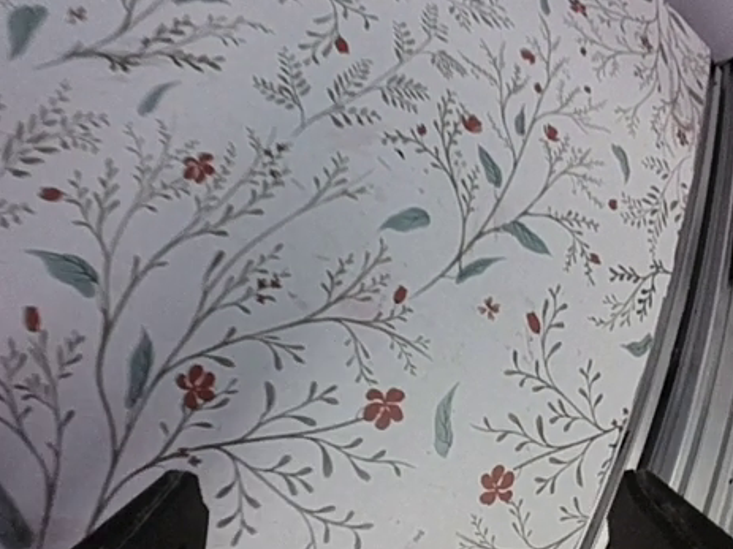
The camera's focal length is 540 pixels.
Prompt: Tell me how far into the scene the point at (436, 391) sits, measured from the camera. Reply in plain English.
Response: Close to 8.7 inches.

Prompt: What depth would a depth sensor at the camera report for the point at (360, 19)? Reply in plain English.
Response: I'd say 10.5 inches.

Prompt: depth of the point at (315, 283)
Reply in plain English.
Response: I'd estimate 8.5 inches.

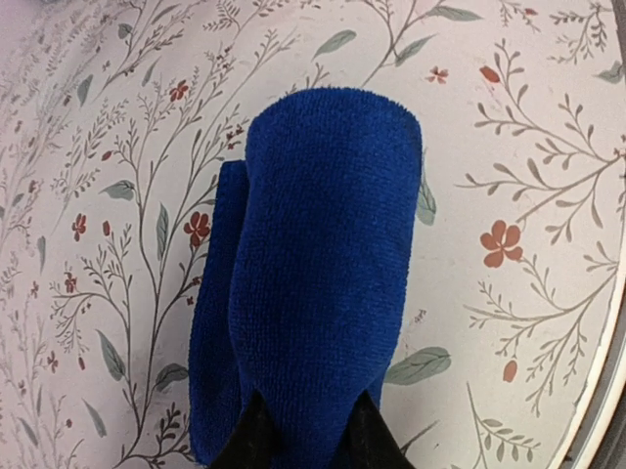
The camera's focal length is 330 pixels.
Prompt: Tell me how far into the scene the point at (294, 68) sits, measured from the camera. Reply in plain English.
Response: Close to 6.1 inches.

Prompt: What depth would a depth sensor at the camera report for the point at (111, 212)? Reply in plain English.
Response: I'd say 6.6 inches.

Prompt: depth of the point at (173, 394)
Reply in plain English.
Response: I'd estimate 5.3 inches.

